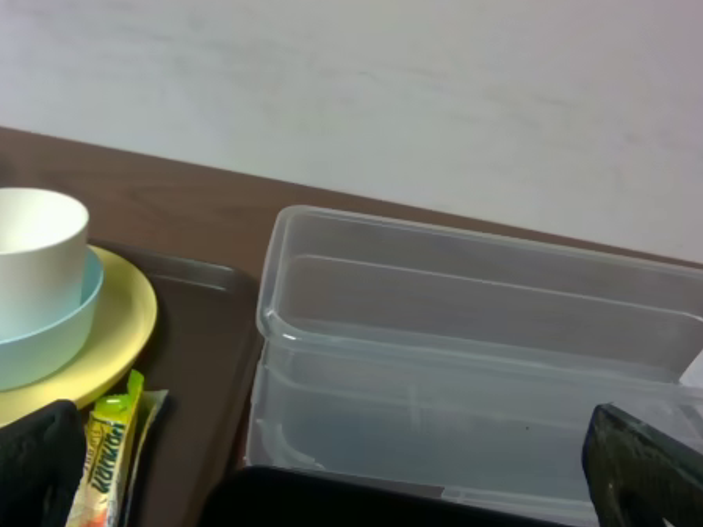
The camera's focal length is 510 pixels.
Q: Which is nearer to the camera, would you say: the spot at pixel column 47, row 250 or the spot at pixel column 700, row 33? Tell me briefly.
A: The spot at pixel column 47, row 250 is closer to the camera.
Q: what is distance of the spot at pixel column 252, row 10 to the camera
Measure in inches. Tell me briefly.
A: Roughly 21.1 in.
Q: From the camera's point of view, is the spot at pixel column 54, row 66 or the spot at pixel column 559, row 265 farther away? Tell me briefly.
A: The spot at pixel column 54, row 66 is further.
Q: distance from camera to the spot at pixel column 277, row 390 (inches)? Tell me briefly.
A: It's about 9.7 in away.
